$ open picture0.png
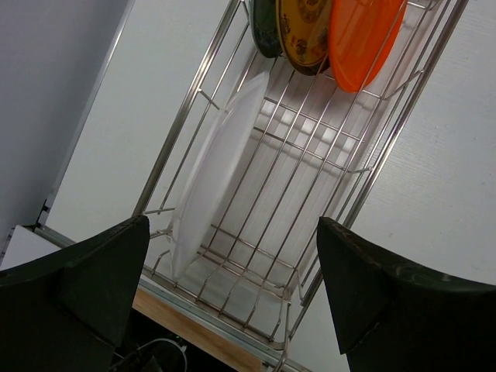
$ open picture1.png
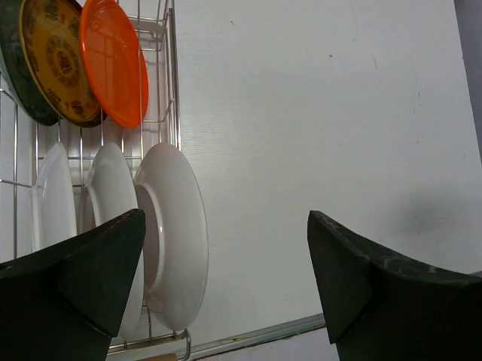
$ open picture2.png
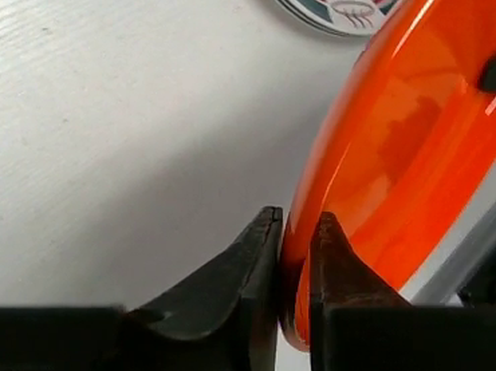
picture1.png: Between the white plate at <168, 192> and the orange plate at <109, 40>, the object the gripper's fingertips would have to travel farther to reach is the orange plate.
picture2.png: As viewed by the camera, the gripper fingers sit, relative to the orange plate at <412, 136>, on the left.
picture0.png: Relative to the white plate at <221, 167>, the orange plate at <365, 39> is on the right in the image.
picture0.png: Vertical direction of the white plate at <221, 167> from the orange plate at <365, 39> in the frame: down
